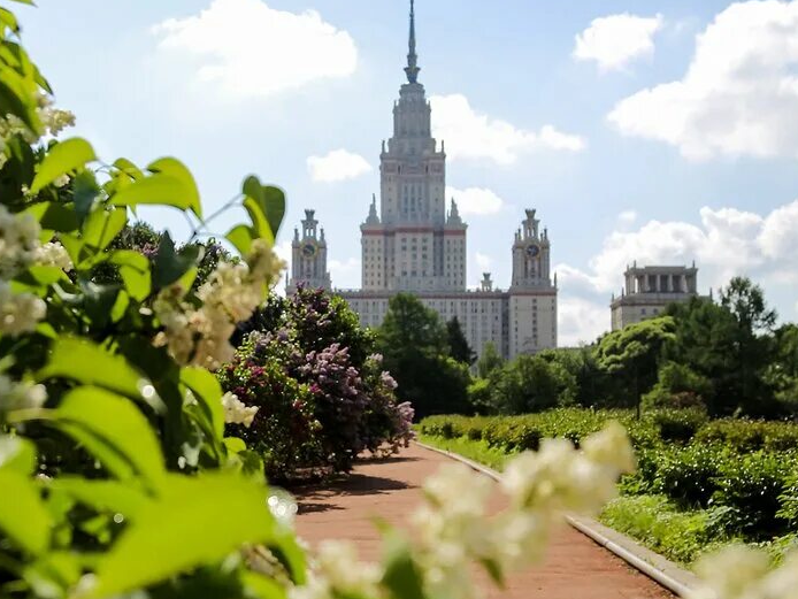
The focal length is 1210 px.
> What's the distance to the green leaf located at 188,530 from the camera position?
Around 51.9 centimeters.
